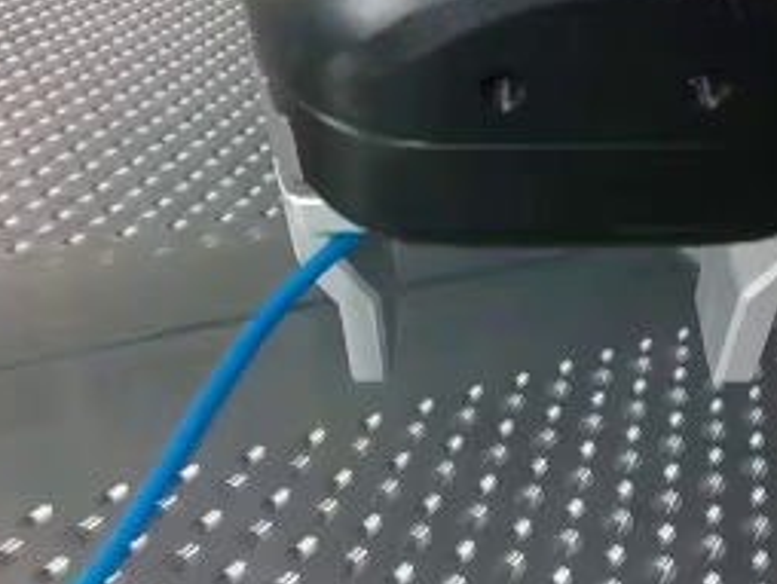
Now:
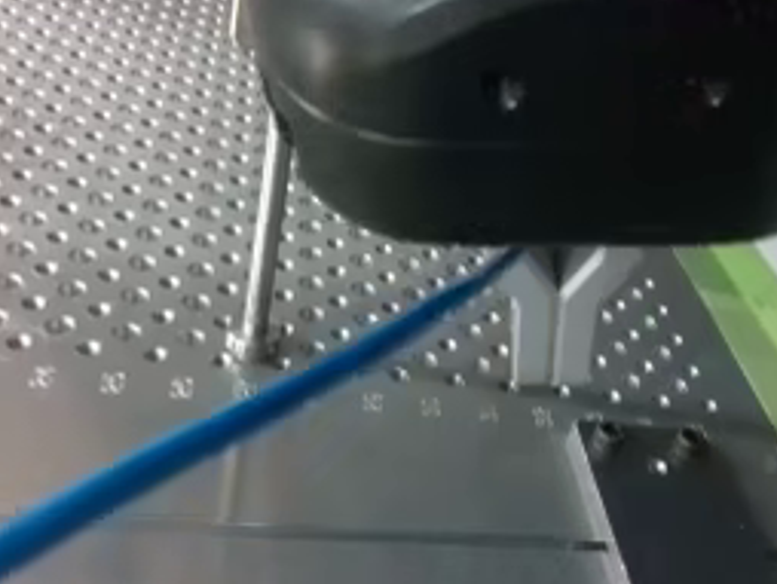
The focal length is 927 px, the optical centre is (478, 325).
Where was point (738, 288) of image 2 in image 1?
hidden
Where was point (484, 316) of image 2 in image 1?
hidden
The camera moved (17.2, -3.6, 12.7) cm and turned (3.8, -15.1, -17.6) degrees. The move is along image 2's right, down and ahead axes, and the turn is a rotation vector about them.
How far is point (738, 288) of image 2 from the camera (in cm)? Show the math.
Match in image 1: hidden, so can't triangulate
Estimated depth: about 43.2 cm
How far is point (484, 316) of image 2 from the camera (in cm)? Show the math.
Match in image 1: hidden, so can't triangulate
Estimated depth: about 36.4 cm
